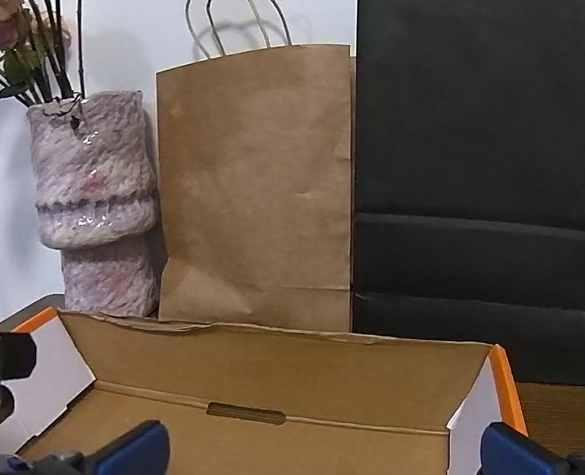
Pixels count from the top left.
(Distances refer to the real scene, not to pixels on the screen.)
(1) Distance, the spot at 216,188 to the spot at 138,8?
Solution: 10.0 inches
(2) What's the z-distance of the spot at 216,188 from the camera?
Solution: 17.5 inches
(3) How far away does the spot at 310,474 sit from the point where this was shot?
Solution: 10.2 inches
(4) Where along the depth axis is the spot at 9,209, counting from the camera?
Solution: 24.8 inches
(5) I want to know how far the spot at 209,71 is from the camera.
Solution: 17.2 inches
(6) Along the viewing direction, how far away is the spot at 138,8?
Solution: 19.3 inches
